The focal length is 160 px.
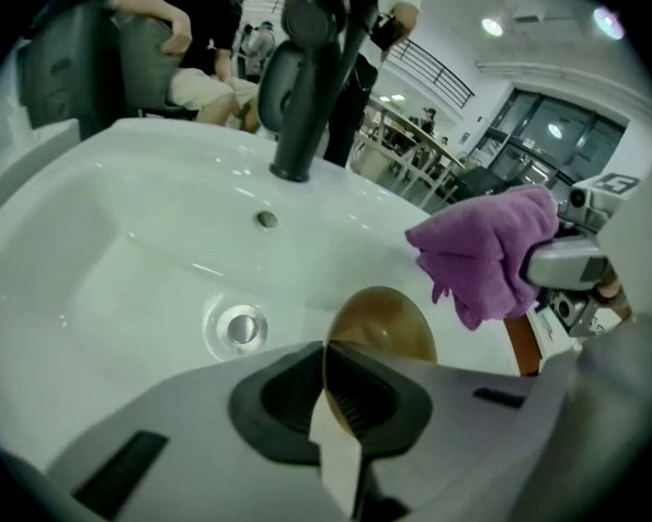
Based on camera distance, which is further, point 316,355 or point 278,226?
point 278,226

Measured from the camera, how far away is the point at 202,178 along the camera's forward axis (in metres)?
0.121

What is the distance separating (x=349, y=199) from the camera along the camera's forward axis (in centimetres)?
18.4

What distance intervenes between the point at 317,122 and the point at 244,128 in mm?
886

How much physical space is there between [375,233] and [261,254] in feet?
0.392

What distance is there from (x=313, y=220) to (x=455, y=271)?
12.1 centimetres

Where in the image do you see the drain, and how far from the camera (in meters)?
(241, 327), 0.166 meters

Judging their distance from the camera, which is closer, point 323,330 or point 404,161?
point 323,330

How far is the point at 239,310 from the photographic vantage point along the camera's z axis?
0.171 m

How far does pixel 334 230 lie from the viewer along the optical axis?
0.505ft

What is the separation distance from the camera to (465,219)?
0.273 feet

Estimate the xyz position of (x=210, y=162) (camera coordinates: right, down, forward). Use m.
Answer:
(-0.116, -0.099, 0.132)

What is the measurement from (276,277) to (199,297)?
0.301ft

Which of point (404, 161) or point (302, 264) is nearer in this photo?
point (302, 264)

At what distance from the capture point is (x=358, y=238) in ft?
0.523

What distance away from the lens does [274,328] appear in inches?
7.00

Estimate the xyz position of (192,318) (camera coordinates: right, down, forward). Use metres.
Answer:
(-0.144, 0.063, 0.145)

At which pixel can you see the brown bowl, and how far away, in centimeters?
(382, 325), 14.2 centimeters

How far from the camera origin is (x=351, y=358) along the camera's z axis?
0.269 feet
